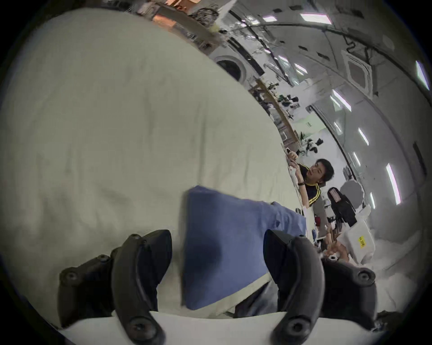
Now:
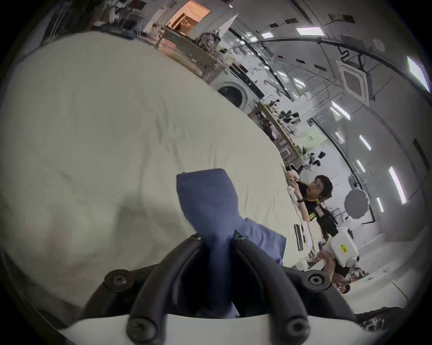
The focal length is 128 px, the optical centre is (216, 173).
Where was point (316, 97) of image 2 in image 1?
[317, 84]
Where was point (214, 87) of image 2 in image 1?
[212, 60]
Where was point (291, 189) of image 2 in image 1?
[292, 170]
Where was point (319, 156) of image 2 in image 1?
[317, 143]
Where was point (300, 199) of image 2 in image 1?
[301, 181]
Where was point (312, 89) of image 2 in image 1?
[313, 76]
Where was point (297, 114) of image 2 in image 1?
[296, 99]
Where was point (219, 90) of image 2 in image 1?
[218, 63]
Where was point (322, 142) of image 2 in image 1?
[320, 131]
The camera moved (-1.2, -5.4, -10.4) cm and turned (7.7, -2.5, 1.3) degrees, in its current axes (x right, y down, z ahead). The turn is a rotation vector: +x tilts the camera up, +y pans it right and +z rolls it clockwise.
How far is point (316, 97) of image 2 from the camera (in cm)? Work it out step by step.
In image 1: (317, 84)
Lens distortion: too large to triangulate
Depth by eye ≈ 440.7 cm
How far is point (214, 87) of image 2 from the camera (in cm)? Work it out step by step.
In image 1: (212, 60)
Lens distortion: too large to triangulate
Depth by eye ≈ 127.6 cm
